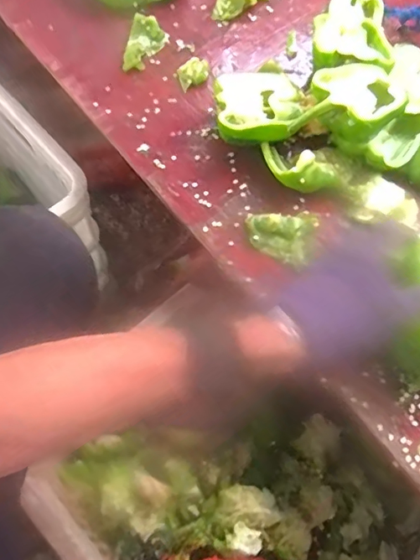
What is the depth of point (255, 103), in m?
0.457
